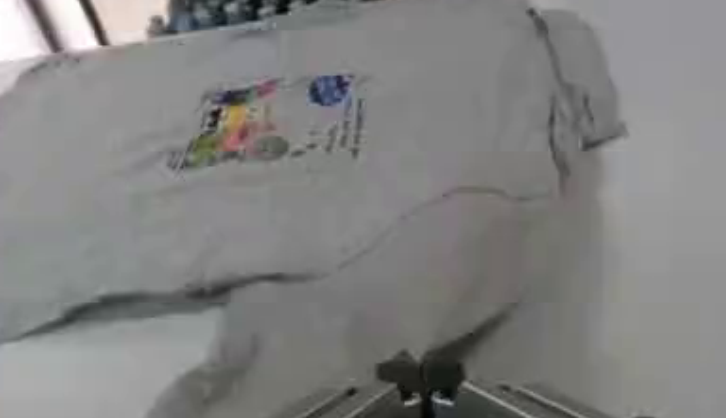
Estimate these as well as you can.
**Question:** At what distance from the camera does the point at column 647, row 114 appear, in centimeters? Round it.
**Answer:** 42 centimeters.

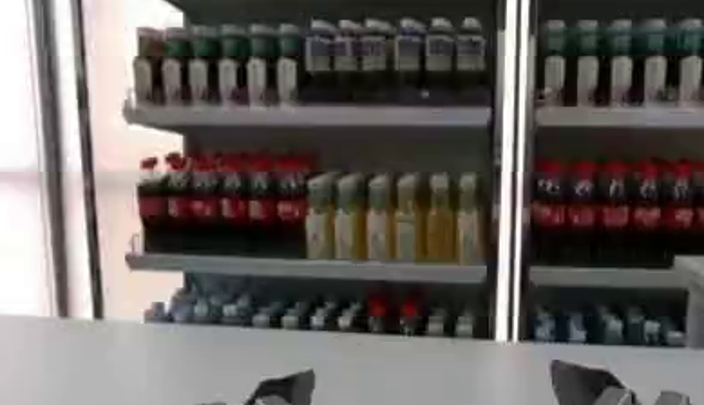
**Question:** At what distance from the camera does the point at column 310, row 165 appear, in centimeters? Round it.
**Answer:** 163 centimeters.

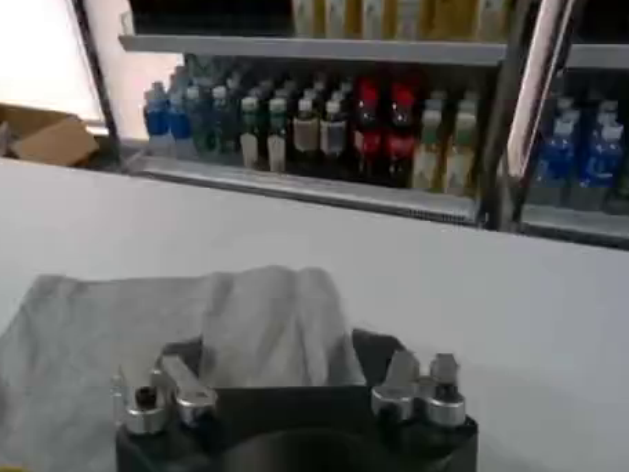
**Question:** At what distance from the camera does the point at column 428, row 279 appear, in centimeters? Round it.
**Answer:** 27 centimeters.

